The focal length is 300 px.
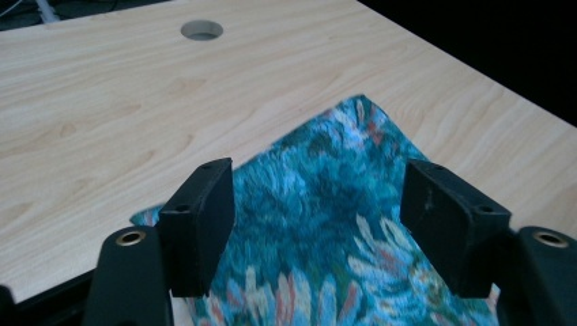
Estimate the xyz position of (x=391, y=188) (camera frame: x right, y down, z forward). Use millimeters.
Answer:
(70, 17, 203)

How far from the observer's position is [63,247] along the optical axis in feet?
0.594

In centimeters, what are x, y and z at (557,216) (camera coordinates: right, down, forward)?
(21.8, 4.3, 23.9)

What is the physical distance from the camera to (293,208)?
0.196 metres

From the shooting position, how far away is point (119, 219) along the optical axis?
7.73 inches

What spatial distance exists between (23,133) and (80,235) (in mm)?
112

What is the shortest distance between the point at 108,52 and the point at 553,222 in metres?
0.438

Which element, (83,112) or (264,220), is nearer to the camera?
(264,220)

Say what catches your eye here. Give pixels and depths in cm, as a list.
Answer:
- cloth (325, 224): 19.3 cm

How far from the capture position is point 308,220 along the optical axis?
7.61 inches

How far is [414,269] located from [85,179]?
9.12 inches

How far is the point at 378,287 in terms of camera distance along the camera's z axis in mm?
175

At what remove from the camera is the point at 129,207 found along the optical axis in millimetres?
203

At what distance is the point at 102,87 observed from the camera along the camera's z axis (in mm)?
273

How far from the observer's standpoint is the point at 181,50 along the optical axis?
0.322 m

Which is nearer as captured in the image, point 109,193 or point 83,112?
point 109,193

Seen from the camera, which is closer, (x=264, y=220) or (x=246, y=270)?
(x=246, y=270)

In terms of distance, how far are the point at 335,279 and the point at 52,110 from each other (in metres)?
0.265
